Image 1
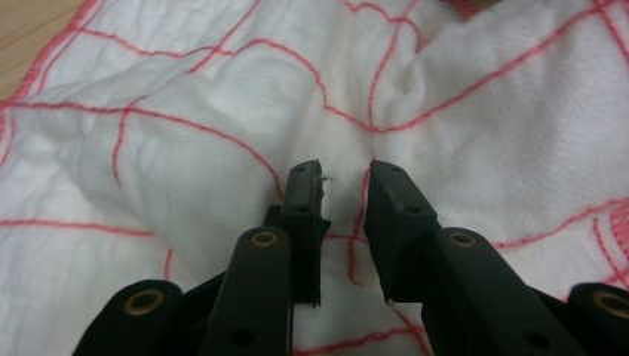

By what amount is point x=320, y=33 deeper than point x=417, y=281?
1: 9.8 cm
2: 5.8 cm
2

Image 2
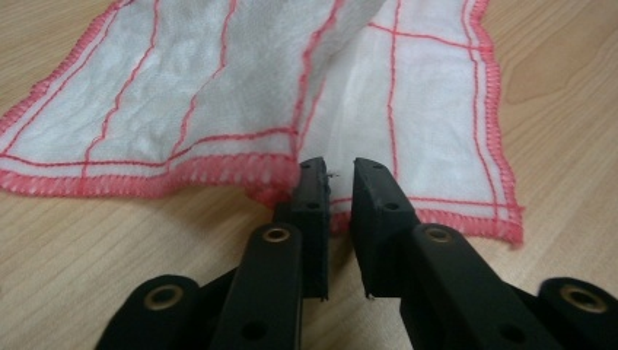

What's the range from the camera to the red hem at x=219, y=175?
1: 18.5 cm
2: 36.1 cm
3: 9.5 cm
3

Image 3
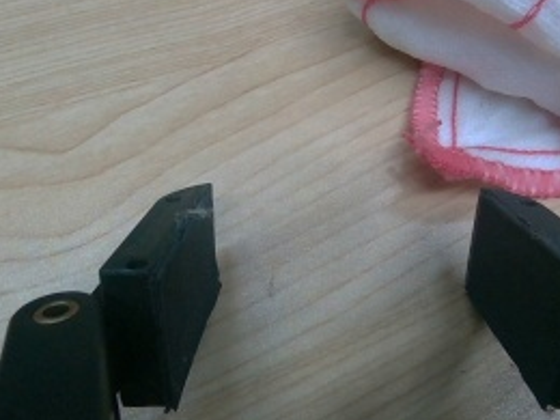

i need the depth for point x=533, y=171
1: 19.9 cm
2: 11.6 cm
2

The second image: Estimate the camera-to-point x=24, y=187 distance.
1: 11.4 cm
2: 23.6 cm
1

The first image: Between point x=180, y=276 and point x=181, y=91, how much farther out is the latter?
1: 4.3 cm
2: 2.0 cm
2

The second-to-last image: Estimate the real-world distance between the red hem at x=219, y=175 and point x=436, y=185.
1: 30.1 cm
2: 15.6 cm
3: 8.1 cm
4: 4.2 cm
3

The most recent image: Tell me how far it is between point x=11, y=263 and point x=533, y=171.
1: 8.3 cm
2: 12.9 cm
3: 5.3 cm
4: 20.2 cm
2

